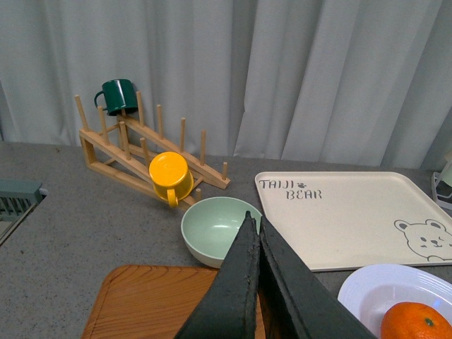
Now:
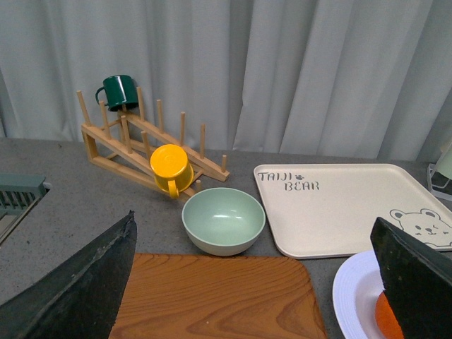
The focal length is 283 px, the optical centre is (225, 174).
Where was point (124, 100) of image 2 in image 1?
[124, 105]
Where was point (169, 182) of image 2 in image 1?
[169, 191]
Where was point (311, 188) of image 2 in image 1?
[313, 197]
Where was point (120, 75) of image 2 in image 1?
[119, 80]
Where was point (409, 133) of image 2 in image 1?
[413, 141]
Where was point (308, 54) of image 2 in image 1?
[311, 59]
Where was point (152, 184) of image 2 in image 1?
[151, 192]
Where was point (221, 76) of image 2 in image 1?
[222, 81]
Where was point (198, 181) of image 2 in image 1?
[197, 190]
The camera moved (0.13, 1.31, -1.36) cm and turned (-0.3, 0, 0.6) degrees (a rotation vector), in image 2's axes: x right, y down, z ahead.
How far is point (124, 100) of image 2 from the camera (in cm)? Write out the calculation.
Match in image 1: (124, 105)
Lens distortion: small
Corrected for the turn = (124, 105) rotated by (0.3, 0, -0.6) degrees = (123, 104)
Shift in y = 104 - 100 = 4 px, too small to triangulate
Estimated depth ~ 64.5 cm
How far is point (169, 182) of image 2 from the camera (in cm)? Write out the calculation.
Match in image 1: (169, 191)
Lens distortion: small
Corrected for the turn = (169, 191) rotated by (0.3, 0, -0.6) degrees = (169, 190)
Shift in y = 190 - 182 = 8 px, too small to triangulate
Estimated depth ~ 49.4 cm
